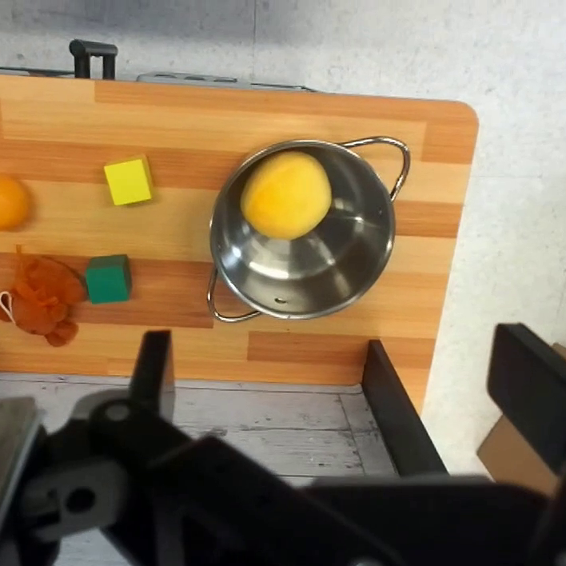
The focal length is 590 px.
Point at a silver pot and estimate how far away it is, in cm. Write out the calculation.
Location: (359, 254)
Endpoints: (210, 233), (394, 226)
Size in pixels = sqrt((394 - 210)**2 + (233 - 226)**2) = 184 px
Physical size ~ 12.8 cm
Depth = focal length * physical size / size in pixels = 590 * 12.8 / 184 = 41.0 cm
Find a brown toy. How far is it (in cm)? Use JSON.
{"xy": [45, 292], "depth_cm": 45.3}
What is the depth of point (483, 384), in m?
1.110
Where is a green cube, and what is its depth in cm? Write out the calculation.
Location: (109, 277)
Endpoints: (106, 257), (109, 302)
Size in pixels = sqrt((109 - 106)**2 + (302 - 257)**2) = 45 px
Physical size ~ 3.5 cm
Depth = focal length * physical size / size in pixels = 590 * 3.5 / 45 = 45.9 cm
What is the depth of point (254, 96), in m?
0.427
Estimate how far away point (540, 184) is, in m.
0.979
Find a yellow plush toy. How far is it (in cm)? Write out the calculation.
Location: (286, 196)
Endpoints: (255, 228), (320, 163)
Size in pixels = sqrt((320 - 255)**2 + (228 - 163)**2) = 92 px
Physical size ~ 6.6 cm
Depth = focal length * physical size / size in pixels = 590 * 6.6 / 92 = 42.3 cm
